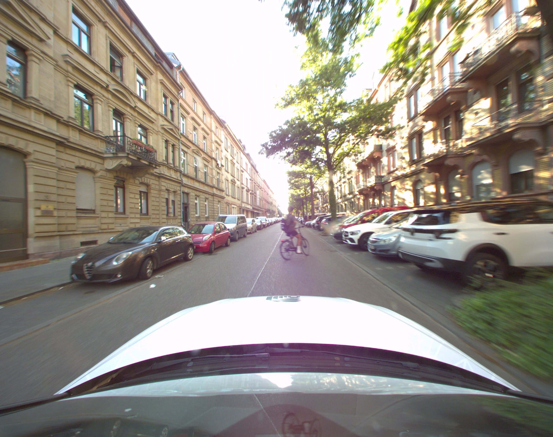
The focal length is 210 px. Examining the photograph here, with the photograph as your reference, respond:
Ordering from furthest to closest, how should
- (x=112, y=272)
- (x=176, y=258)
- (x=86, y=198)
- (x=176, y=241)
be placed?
(x=86, y=198), (x=176, y=258), (x=176, y=241), (x=112, y=272)

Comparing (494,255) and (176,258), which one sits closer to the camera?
(494,255)

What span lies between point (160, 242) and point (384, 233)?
282 inches

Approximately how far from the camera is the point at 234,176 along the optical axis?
35.4 m

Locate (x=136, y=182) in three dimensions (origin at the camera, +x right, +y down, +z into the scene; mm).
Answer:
(-8877, -2131, 12718)

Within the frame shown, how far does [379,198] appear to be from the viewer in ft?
80.2

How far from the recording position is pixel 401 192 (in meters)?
19.2

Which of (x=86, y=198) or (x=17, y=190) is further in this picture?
(x=86, y=198)

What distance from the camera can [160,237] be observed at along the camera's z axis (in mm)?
6509

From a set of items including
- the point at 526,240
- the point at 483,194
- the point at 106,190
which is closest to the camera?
the point at 526,240

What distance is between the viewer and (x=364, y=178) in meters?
29.0

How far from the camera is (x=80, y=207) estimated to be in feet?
31.4

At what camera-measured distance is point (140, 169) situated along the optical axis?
1236cm

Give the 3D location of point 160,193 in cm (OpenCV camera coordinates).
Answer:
(-865, -169, 1490)

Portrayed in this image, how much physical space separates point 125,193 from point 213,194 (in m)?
13.3

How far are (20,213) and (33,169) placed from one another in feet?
5.23

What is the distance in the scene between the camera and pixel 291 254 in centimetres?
811

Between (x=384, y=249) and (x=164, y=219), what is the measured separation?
14.6m

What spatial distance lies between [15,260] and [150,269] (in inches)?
225

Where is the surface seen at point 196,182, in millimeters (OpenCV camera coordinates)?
(-8601, -3525, 21136)

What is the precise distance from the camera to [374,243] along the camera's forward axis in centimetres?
686

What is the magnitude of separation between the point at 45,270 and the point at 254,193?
49967mm

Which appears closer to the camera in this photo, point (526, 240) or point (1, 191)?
point (526, 240)
